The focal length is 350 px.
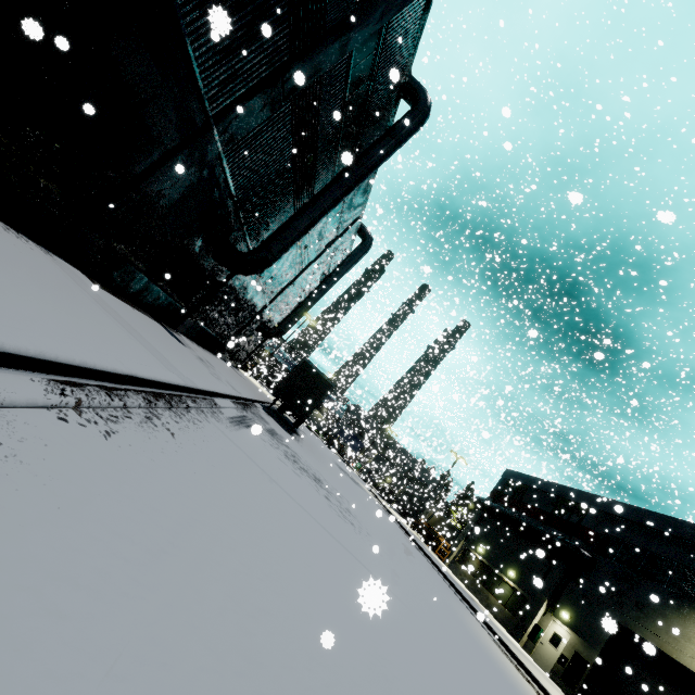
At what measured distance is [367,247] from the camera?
96.4 feet

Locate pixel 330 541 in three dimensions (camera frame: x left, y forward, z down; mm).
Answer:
(344, 7102, 3961)

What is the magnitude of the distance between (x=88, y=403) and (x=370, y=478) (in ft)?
212

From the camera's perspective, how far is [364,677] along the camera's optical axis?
352 centimetres

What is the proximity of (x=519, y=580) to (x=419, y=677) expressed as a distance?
25828mm

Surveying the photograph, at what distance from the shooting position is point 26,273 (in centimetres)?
503

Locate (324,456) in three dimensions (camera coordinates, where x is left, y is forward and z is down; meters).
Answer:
(1.97, 29.34, 9.22)

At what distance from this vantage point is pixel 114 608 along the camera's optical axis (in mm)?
1962

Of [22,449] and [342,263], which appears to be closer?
[22,449]

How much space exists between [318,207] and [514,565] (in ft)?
93.1

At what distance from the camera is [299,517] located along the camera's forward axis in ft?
22.1

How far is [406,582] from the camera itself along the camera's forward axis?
396 inches

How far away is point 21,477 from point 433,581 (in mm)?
17779

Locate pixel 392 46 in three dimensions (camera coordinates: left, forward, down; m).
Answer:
(-1.70, 13.11, -11.37)

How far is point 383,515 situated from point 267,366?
57.5m

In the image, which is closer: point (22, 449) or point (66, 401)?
point (22, 449)

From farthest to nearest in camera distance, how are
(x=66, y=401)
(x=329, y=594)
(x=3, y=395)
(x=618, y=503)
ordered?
(x=618, y=503), (x=329, y=594), (x=66, y=401), (x=3, y=395)

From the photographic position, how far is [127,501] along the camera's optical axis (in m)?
2.88

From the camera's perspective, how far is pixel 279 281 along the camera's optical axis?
23.2m

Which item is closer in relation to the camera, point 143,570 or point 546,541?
point 143,570

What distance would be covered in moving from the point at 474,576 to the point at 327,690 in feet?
105

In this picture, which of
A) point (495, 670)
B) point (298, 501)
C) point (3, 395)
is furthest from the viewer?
point (495, 670)

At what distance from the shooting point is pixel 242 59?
838cm
